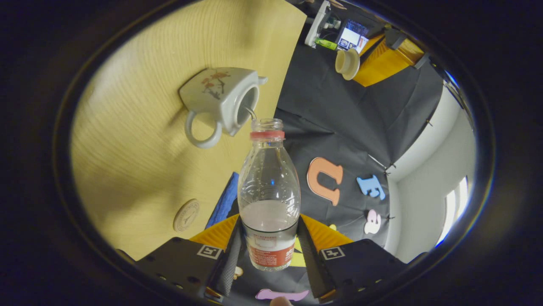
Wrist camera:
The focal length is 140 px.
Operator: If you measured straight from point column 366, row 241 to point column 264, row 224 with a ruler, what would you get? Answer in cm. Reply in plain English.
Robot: Measured in 3D, the distance from point column 366, row 241 to point column 264, row 224 is 8.3 cm.
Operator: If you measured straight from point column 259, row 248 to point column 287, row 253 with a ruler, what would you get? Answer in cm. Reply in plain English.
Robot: Measured in 3D, the distance from point column 259, row 248 to point column 287, row 253 is 3.3 cm.
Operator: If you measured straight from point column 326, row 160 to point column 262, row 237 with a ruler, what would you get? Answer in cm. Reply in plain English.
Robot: Measured in 3D, the distance from point column 326, row 160 to point column 262, row 237 is 76.6 cm.
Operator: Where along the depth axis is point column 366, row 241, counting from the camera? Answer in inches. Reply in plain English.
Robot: The range from the camera to point column 366, row 241 is 2.6 in.
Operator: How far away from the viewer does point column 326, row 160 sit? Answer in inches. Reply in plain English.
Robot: Along the camera's viewing axis, point column 326, row 160 is 30.8 in out.
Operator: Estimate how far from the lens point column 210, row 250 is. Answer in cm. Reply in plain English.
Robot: Measured from the camera, point column 210, row 250 is 6.7 cm away.
